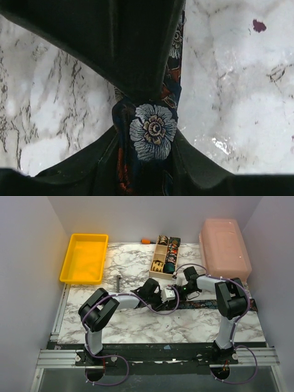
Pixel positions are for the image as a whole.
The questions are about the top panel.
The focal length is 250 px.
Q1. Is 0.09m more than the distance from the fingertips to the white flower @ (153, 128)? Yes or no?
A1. yes

